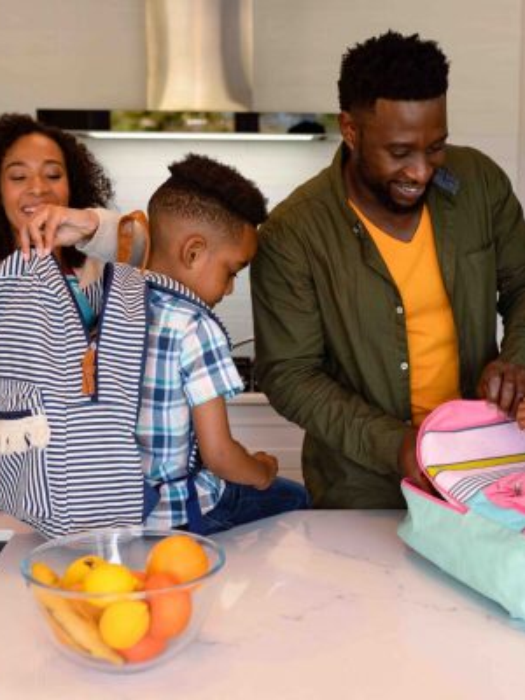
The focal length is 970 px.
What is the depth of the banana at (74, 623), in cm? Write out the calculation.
Opposite edges: (37, 592), (118, 665)
Actual span ≈ 10.7 cm
Span in pixels = √((118 − 37)² + (665 − 592)²) = 109 px
Depth = focal length × actual span ÷ span in pixels = 970 × 10.7 ÷ 109 = 95.2 cm
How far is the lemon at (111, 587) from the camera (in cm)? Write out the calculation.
Opposite edges: (81, 584), (141, 584)
Actual span ≈ 5.9 cm
Span in pixels = 141 − 81 = 60 px
Depth = focal length × actual span ÷ span in pixels = 970 × 5.9 ÷ 60 = 95.4 cm
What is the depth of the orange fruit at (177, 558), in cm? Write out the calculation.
Opposite edges: (145, 564), (210, 564)
Actual span ≈ 6.7 cm
Span in pixels = 210 − 145 = 65 px
Depth = focal length × actual span ÷ span in pixels = 970 × 6.7 ÷ 65 = 100.0 cm
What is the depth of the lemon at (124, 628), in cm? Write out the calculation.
Opposite edges: (98, 625), (149, 625)
Actual span ≈ 5.0 cm
Span in pixels = 149 − 98 = 51 px
Depth = focal length × actual span ÷ span in pixels = 970 × 5.0 ÷ 51 = 95.1 cm
